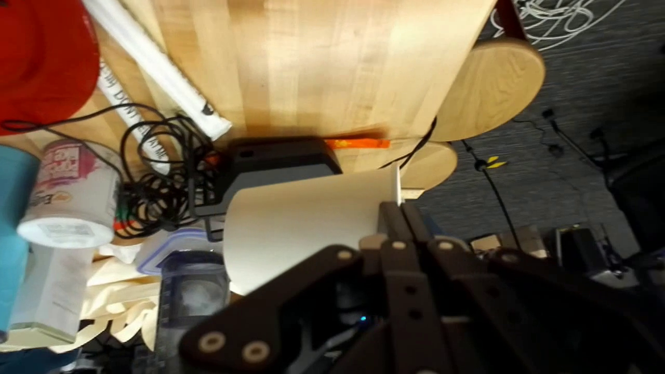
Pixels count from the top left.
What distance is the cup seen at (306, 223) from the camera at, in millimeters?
170 mm, roughly.
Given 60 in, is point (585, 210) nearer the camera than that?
No.
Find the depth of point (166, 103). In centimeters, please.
Its depth is about 34.9 cm.
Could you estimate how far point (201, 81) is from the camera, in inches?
13.2 in, roughly.
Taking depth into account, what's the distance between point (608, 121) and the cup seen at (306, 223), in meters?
About 2.811 m, straight-line.
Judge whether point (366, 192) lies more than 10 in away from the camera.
No.
